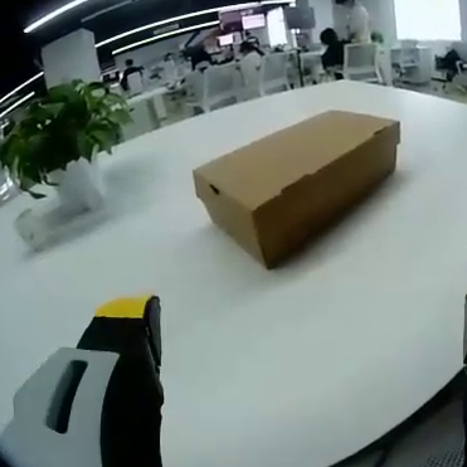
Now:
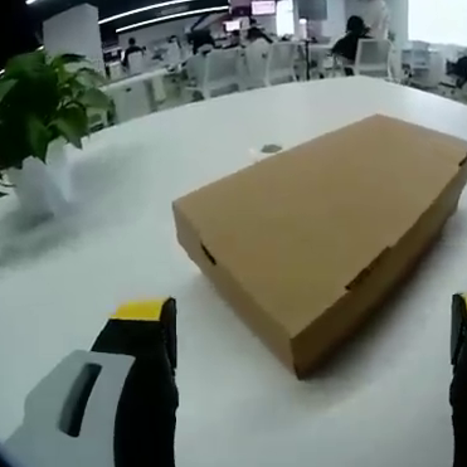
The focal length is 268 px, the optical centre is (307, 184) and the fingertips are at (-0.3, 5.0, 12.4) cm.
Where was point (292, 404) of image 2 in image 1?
[262, 284]
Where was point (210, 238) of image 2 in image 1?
[215, 183]
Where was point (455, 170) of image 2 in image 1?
[369, 136]
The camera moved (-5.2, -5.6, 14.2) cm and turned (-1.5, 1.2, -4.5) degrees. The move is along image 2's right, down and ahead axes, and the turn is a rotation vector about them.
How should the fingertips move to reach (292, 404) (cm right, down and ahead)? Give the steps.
In image 1: (262, 284)
Lens distortion: too large to triangulate
Depth by eye: about 14.2 cm
Right of the camera: about -1.1 cm
Down from the camera: about 15.7 cm
Offset = (right, down, depth) - fingertips = (-1.1, 15.7, 14.2) - (-0.3, 5.0, 12.4) = (-0.8, 10.7, 1.8) cm
If I closed now, would that point be between the fingertips? no
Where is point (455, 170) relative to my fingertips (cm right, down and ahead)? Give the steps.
In image 1: (369, 136)
Lens distortion: too large to triangulate
Depth by eye: about 22.5 cm
Right of the camera: about 13.9 cm
Down from the camera: about -1.3 cm
Offset = (right, down, depth) - fingertips = (13.9, -1.3, 22.5) - (-0.3, 5.0, 12.4) = (14.2, -6.3, 10.1) cm
If I closed now, would that point be between the fingertips? no
